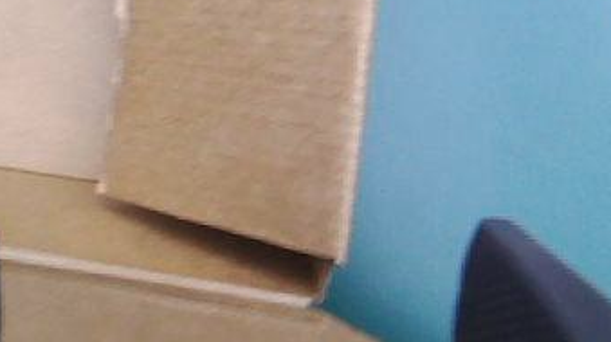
**Question:** How much more must the gripper move forward for its fingers to be level with the teal-green cover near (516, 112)? Roughly is fine.
**Answer:** Approx. 8 in.

**Question:** In this wrist-cam shot, is the teal-green cover right of the fingers? Write 1 for yes and 0 for no.
**Answer:** 1

